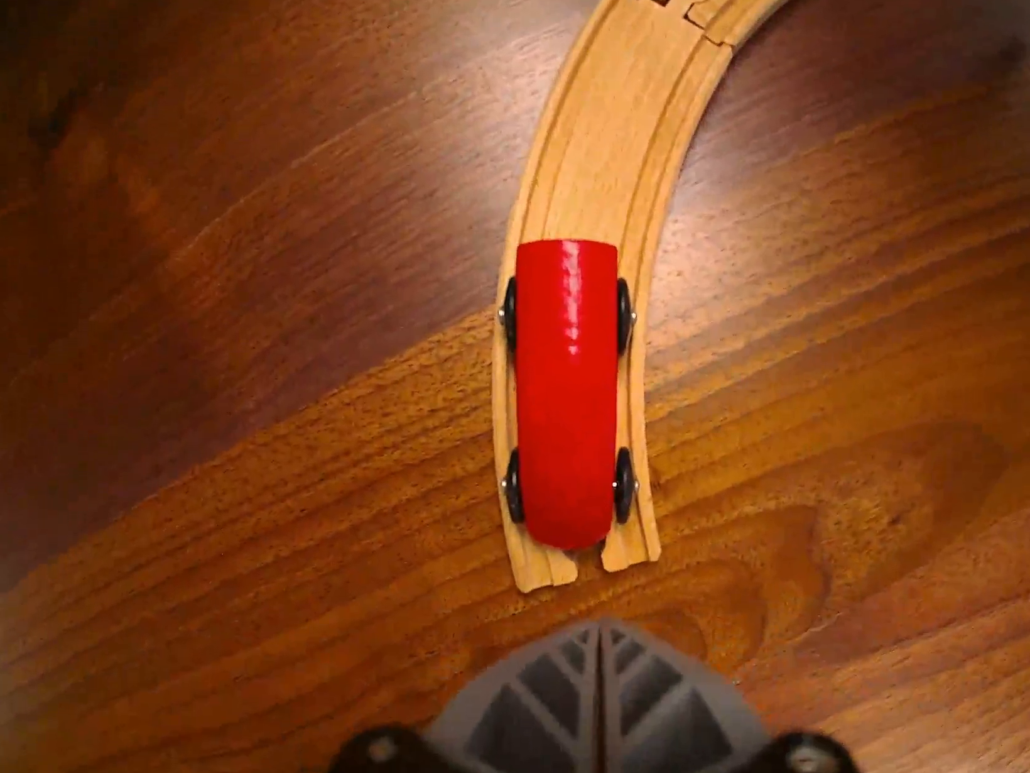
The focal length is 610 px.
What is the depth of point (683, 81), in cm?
15.9
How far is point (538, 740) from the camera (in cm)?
8.5
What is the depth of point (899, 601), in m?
0.179
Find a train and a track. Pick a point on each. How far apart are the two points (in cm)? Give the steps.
Train: pixel (568, 398), depth ~ 13.9 cm
Track: pixel (606, 135), depth ~ 15.7 cm
Difference across the image ~ 7.3 cm
Depth difference = 15.7 - 13.9 = 1.8 cm
Straight-line distance = sqrt(difference across the image**2 + depth difference**2) = sqrt(7.3**2 + 1.8**2) = 7.5 cm
